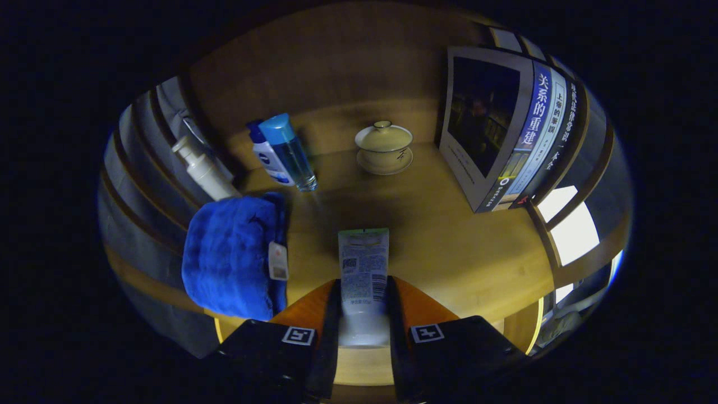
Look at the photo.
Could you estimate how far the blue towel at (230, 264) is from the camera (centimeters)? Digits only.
17.0
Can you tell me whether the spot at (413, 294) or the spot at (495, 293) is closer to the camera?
spot at (413, 294)
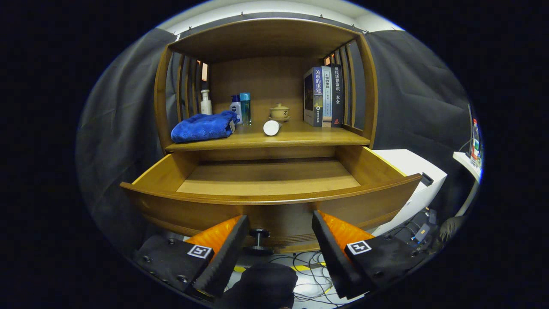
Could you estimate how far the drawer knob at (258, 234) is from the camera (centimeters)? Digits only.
14.2
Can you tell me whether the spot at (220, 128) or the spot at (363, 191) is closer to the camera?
spot at (363, 191)
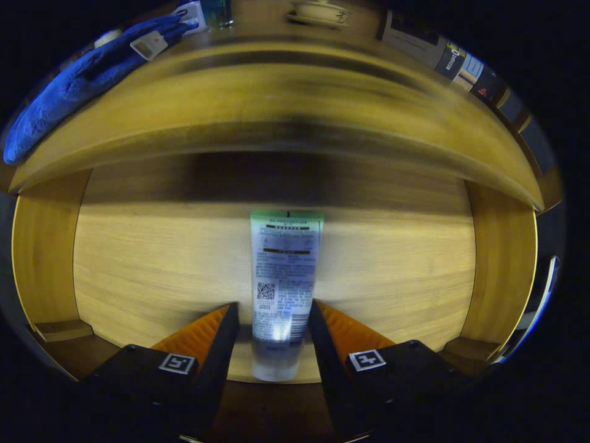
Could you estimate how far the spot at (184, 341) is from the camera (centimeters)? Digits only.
7.5
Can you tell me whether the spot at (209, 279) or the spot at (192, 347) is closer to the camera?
spot at (192, 347)
